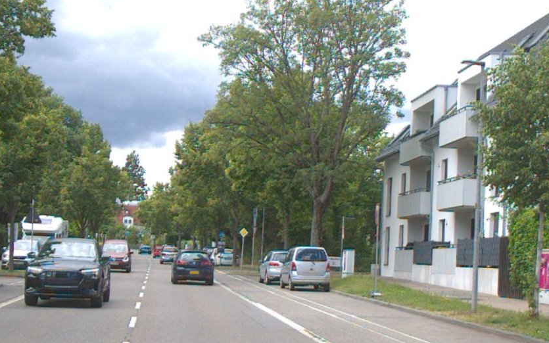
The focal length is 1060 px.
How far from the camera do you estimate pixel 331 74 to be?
5098 centimetres

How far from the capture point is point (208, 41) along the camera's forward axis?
5572 cm

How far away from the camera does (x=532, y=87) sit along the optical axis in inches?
894

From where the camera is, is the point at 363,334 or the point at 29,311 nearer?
the point at 363,334

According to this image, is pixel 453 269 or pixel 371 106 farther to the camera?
pixel 371 106

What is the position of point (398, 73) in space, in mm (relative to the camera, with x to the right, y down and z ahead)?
(6040, -4526, 52848)

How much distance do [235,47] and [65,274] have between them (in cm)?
2781

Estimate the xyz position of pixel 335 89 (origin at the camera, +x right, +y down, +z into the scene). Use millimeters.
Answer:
(3284, -4194, 58256)

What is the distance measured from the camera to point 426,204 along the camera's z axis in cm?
5457

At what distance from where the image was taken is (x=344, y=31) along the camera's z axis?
52324 millimetres

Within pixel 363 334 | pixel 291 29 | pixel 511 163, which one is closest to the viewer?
pixel 363 334

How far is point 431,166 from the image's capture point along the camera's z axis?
58513 millimetres

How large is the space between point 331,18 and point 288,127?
5595 millimetres

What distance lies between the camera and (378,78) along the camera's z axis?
53132mm

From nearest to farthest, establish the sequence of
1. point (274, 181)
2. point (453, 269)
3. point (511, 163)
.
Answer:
point (511, 163) → point (453, 269) → point (274, 181)

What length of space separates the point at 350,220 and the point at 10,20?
130ft

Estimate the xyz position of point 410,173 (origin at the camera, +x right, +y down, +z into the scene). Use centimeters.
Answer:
(753, 14, 5972)

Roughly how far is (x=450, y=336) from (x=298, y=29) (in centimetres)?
3331

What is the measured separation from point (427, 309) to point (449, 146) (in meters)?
22.7

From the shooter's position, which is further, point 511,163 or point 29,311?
point 29,311

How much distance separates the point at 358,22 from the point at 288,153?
1096 centimetres

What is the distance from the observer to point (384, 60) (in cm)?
5424

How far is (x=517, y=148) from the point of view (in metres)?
23.1
